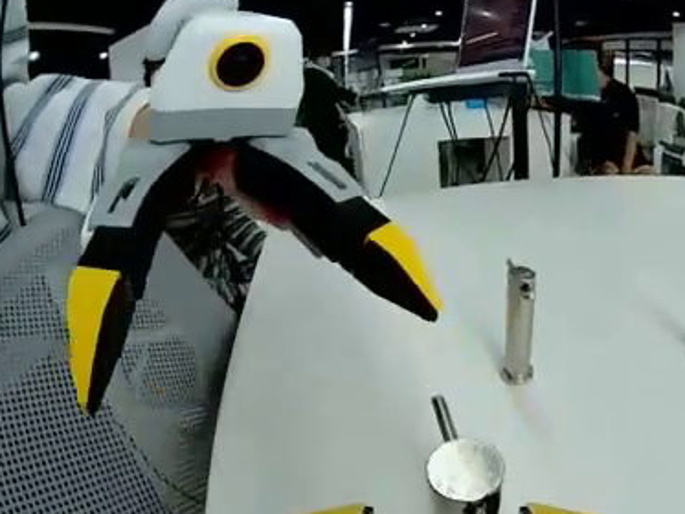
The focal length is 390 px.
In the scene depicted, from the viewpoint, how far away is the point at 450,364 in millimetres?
207

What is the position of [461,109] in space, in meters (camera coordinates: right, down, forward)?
(0.579, -0.801, 1.889)

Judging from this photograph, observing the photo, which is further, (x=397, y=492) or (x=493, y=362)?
(x=493, y=362)

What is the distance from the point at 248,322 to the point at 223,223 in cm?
71.2

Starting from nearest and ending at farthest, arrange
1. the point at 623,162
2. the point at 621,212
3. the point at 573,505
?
the point at 573,505, the point at 621,212, the point at 623,162

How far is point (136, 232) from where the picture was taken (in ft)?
0.473

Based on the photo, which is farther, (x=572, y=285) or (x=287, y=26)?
(x=572, y=285)

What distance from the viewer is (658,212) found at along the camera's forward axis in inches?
14.94

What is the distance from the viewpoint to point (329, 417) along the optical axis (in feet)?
0.622

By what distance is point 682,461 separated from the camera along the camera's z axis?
0.105 m

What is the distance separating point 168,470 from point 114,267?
0.135 metres

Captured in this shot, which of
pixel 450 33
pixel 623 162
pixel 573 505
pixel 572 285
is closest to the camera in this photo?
pixel 573 505

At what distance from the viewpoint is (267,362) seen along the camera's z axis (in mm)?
247

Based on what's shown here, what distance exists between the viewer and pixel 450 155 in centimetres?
210.0

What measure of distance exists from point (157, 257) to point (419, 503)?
0.252 m

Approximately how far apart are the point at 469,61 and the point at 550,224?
0.570m

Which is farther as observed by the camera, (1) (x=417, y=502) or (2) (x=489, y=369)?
(2) (x=489, y=369)

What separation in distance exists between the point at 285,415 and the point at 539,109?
2.076 meters

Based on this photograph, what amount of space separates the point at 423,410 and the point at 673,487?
12.9 centimetres

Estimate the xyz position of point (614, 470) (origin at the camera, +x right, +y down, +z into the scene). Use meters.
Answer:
(0.113, 0.087, 0.116)

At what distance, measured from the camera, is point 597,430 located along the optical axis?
0.139m

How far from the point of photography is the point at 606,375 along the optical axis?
0.551 feet

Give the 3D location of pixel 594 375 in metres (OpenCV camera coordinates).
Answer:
(0.135, 0.060, 0.171)
